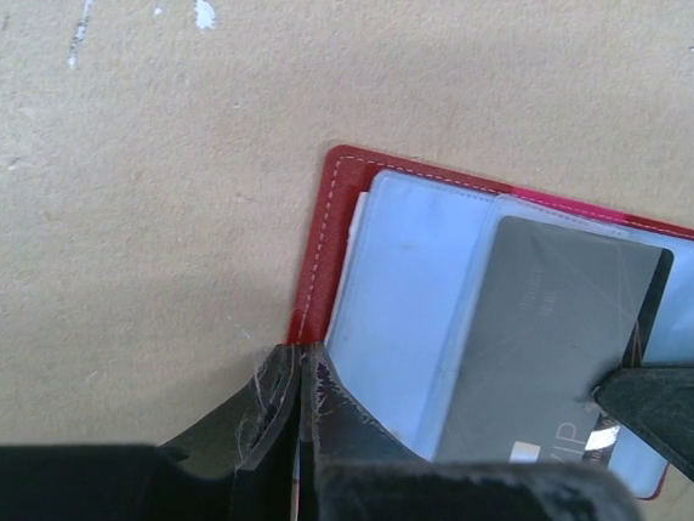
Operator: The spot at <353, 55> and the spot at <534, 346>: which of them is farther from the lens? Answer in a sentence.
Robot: Checking the spot at <353, 55> against the spot at <534, 346>, the farther from the camera turns out to be the spot at <534, 346>.
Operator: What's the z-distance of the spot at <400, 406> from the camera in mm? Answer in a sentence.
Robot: The camera sees the spot at <400, 406> at a depth of 161mm.
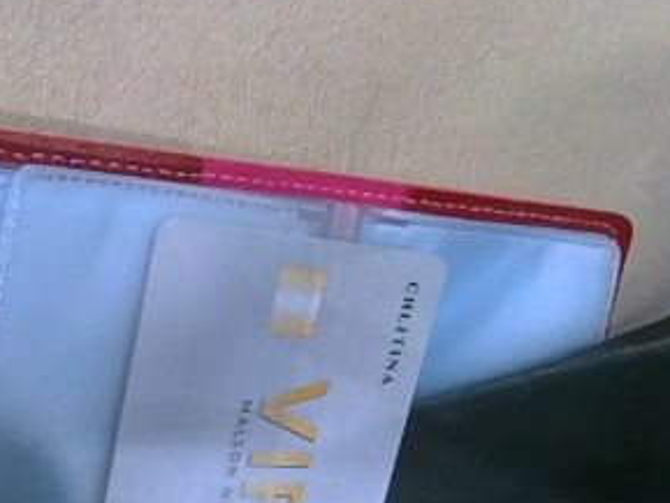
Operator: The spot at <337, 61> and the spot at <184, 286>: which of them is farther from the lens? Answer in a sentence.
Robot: Checking the spot at <337, 61> against the spot at <184, 286>, the farther from the camera turns out to be the spot at <337, 61>.
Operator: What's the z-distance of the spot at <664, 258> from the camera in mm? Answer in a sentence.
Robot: The camera sees the spot at <664, 258> at a depth of 238mm.
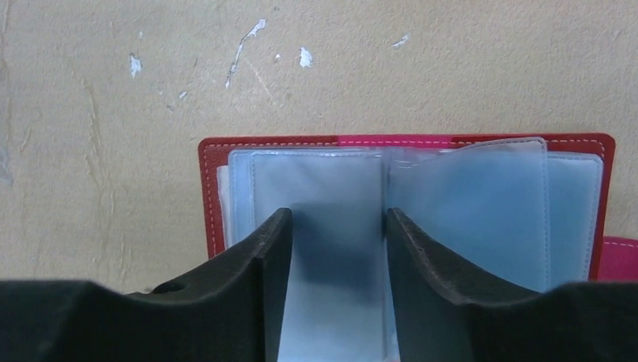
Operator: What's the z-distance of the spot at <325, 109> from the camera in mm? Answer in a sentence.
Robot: The camera sees the spot at <325, 109> at a depth of 150mm.
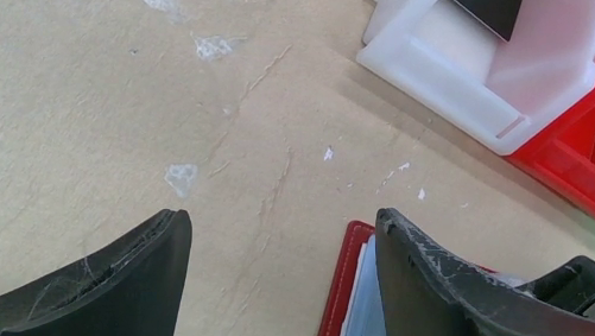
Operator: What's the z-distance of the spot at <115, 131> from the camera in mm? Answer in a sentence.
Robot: The camera sees the spot at <115, 131> at a depth of 243mm.
